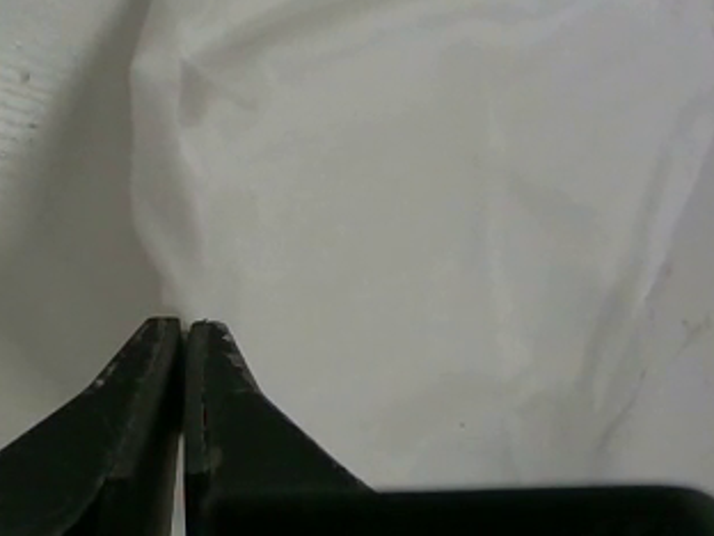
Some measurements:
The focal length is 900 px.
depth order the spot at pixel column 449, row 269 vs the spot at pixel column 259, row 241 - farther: the spot at pixel column 449, row 269
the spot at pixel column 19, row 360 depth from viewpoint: 184 millimetres
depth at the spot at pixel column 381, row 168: 285 millimetres
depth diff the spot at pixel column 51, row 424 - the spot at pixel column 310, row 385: -167 millimetres
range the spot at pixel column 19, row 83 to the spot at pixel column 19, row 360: 60 millimetres
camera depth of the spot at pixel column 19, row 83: 182 millimetres
